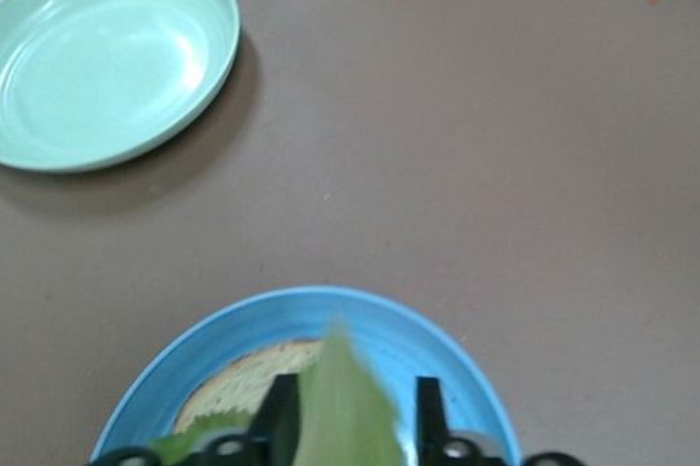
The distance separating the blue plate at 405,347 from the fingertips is 10.6 centimetres.
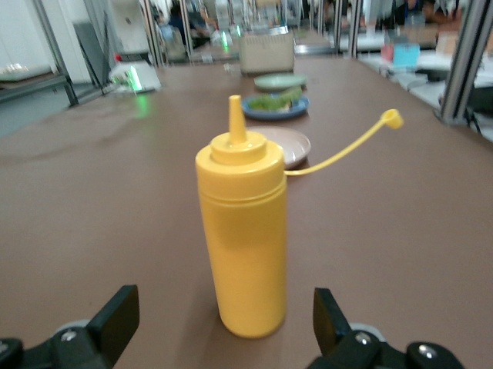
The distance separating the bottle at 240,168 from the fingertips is 7.1 centimetres.
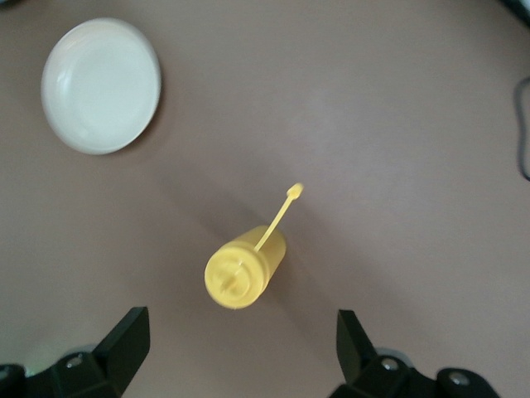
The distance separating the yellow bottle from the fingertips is 14.3 centimetres.
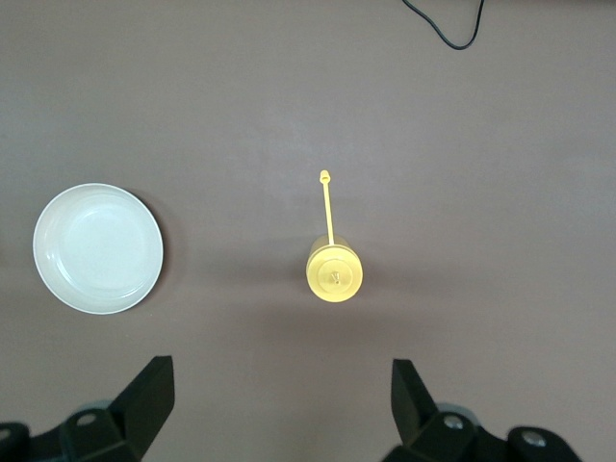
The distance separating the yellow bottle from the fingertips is 23.8 centimetres.
